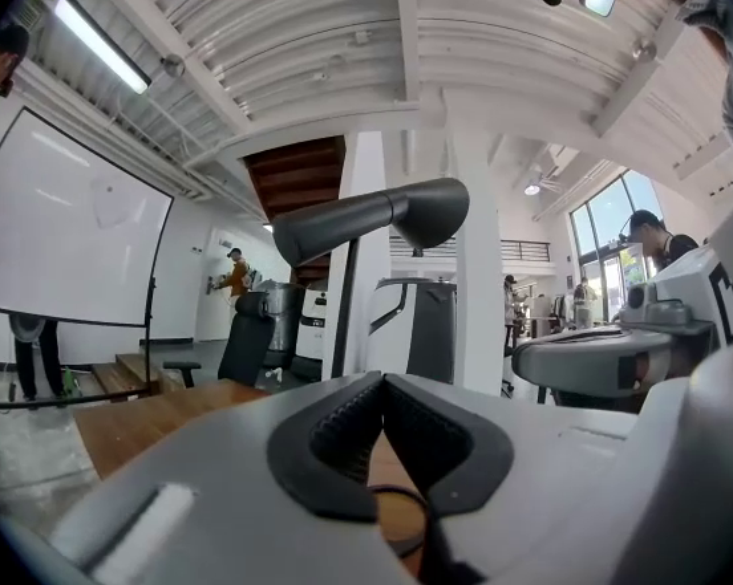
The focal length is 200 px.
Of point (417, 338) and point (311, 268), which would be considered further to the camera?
point (311, 268)

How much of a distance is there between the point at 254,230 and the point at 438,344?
170.72 inches

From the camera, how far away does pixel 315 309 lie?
213.2 cm

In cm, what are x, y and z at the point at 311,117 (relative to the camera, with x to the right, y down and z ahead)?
(-50.9, -151.4, 136.2)

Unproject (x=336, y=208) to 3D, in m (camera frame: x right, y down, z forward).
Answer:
(-0.028, -0.075, 0.170)

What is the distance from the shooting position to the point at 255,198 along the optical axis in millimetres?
2944

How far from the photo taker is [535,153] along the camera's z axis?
4.045 meters

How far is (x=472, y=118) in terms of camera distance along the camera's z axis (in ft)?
3.637

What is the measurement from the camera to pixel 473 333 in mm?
941

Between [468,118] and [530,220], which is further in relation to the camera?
[530,220]

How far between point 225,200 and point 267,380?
3338mm

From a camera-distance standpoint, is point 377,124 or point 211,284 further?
point 211,284

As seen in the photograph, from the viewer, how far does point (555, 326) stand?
5.322 metres

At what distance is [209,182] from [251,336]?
255.1 centimetres

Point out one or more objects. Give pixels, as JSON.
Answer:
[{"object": "white ceiling", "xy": [355, 32]}]

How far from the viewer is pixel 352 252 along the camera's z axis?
202 millimetres

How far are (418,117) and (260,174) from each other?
206.1cm

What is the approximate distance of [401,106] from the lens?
3.990ft
